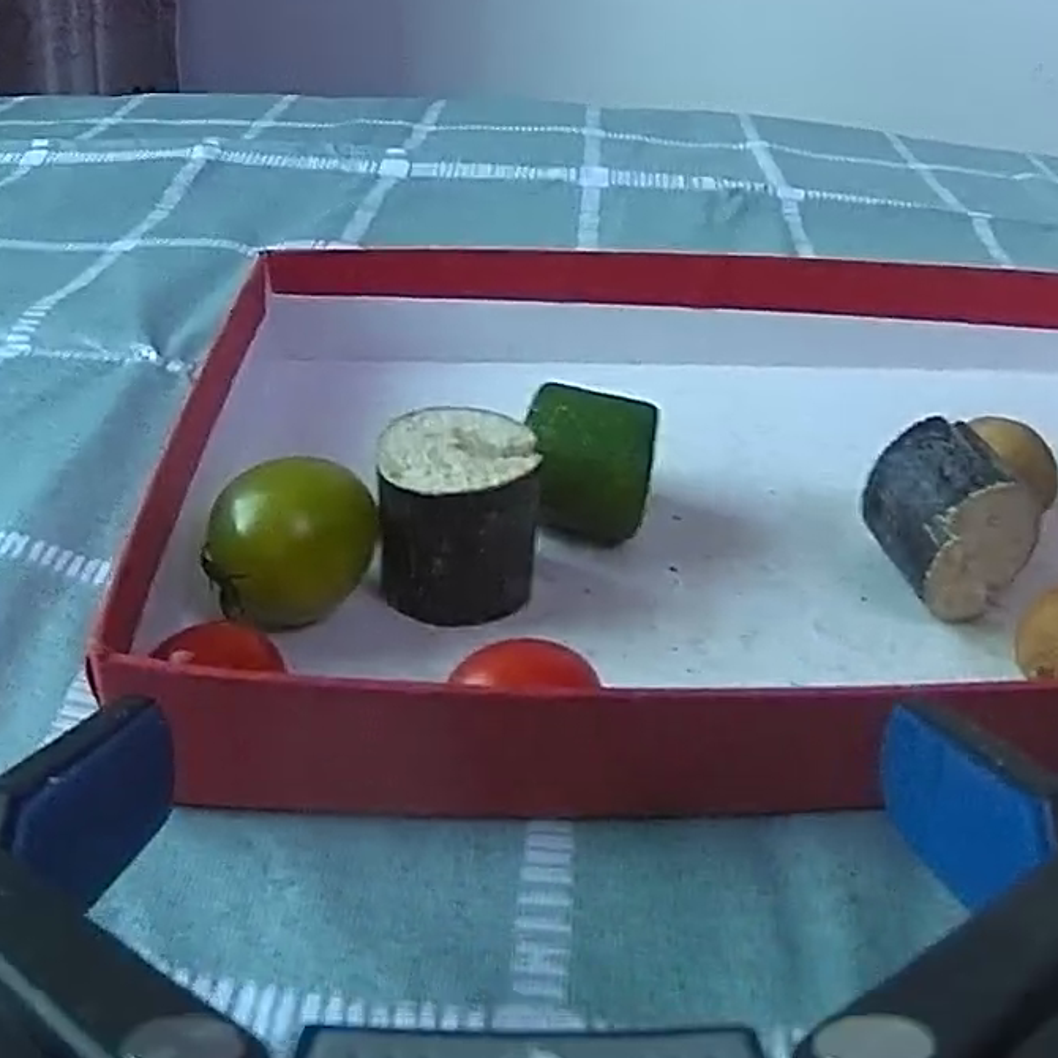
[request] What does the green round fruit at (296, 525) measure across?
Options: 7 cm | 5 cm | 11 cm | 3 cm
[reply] 3 cm
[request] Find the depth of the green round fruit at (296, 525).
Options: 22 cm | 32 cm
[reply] 22 cm
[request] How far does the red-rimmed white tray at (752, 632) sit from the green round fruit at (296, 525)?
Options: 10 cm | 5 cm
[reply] 10 cm
